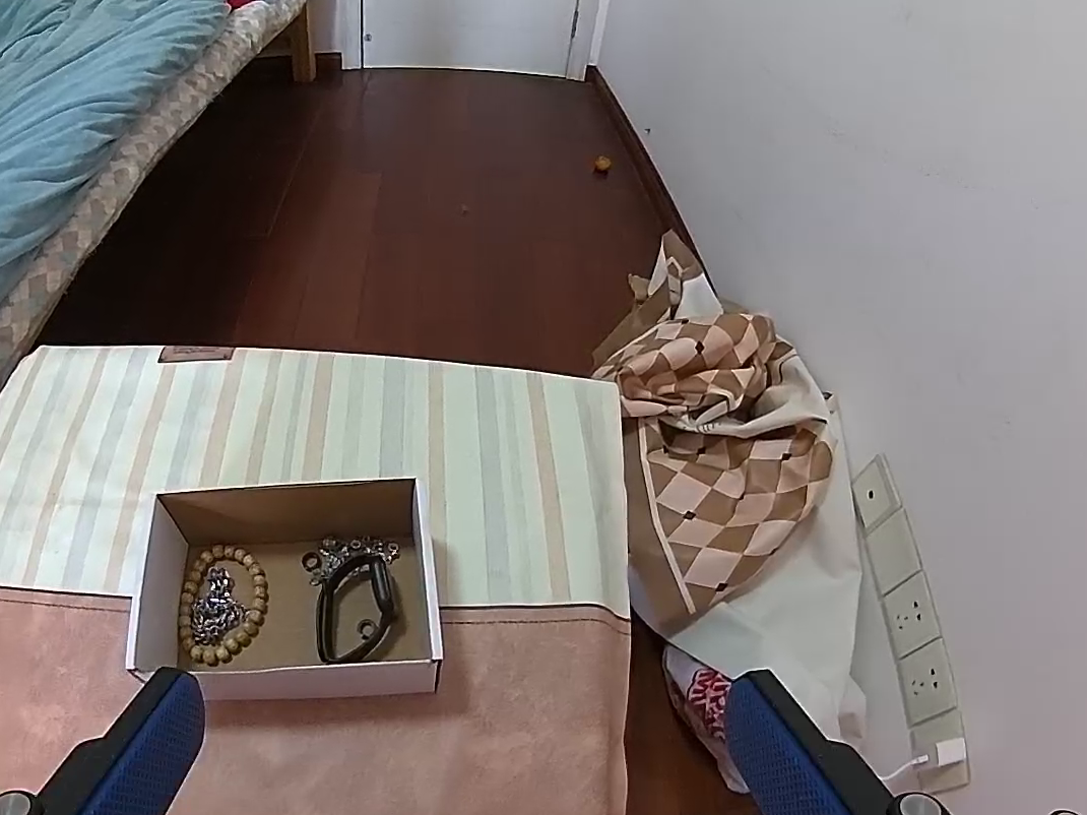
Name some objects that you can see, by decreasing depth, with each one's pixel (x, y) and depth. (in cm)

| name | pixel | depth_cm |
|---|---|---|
| brown checkered fabric | [725, 460] | 83.0 |
| white power strip | [926, 685] | 57.6 |
| white cardboard box | [277, 523] | 41.8 |
| wooden bead bracelet | [206, 590] | 41.4 |
| black bracelet | [381, 578] | 39.6 |

